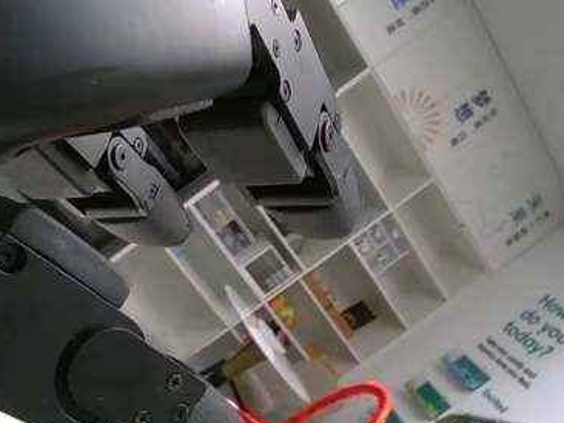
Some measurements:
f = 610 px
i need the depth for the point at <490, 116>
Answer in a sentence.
From the lens, the point at <490, 116> is about 3.92 m away.
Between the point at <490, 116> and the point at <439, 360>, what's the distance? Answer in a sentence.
The segment joining the point at <490, 116> and the point at <439, 360> has a length of 1.55 m.
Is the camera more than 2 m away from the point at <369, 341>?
yep
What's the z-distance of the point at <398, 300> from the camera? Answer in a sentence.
The estimated depth of the point at <398, 300> from the camera is 4.39 m.
